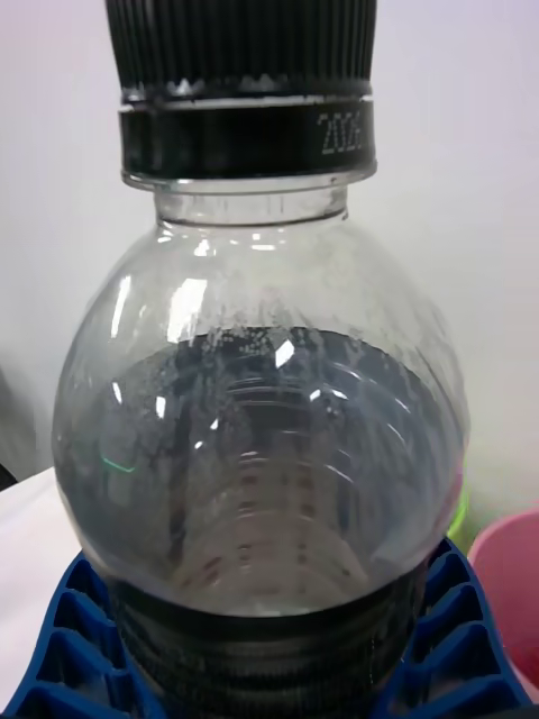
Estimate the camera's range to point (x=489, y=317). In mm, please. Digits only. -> 372
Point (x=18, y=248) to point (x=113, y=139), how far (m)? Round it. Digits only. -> 0.59
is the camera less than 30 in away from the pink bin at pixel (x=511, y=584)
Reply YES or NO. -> YES.
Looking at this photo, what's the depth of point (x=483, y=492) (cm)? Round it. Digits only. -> 43
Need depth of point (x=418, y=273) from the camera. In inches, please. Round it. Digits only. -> 16
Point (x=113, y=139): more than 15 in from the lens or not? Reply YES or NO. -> YES.
